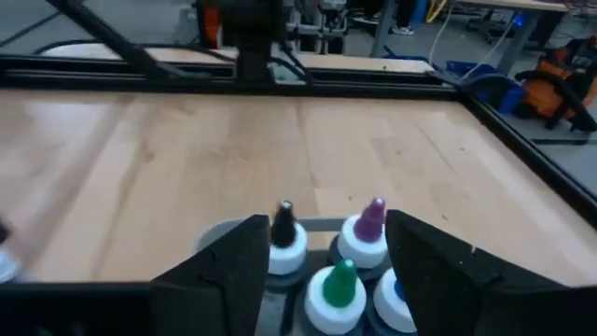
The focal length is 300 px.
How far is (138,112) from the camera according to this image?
1.337 feet

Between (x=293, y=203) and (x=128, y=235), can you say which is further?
(x=293, y=203)

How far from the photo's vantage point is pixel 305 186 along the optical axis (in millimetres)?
333

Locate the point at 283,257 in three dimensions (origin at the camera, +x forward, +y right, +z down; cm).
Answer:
(15.2, -0.8, 4.4)

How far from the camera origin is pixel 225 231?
0.602ft

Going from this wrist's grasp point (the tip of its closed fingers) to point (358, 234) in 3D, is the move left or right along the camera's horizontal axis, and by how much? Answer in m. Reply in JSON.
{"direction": "right", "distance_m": 0.021}

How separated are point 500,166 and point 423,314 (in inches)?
15.64

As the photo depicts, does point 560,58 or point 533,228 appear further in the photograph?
point 560,58

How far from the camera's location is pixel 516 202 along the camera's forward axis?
347 mm

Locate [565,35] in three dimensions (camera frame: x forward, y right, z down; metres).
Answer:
(3.025, 2.677, -1.347)

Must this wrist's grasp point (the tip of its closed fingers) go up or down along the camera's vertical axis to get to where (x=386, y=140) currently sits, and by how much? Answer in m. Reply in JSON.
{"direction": "up", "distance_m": 0.059}

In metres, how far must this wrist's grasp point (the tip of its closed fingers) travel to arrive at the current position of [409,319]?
0.069

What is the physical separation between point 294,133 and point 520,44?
110.53 inches

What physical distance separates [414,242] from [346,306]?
0.222ft

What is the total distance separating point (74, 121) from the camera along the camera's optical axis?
37.7cm

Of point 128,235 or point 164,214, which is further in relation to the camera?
point 164,214

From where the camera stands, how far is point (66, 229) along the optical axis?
0.859 ft

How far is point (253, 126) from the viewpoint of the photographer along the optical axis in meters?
0.411

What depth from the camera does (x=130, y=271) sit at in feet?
0.785

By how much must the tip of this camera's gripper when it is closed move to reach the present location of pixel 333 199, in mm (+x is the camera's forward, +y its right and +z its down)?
(213, 25, 13)

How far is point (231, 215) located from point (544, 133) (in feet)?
8.537

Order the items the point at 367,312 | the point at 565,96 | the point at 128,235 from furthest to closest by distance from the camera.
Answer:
the point at 565,96, the point at 128,235, the point at 367,312

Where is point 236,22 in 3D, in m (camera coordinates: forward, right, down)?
(0.407, -0.085, -0.199)

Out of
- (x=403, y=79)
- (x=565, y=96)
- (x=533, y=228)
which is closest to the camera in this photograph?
(x=533, y=228)

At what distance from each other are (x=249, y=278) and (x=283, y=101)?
41.5 centimetres

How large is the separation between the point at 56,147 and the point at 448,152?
1.585 feet

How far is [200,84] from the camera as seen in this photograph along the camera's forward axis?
0.453 m
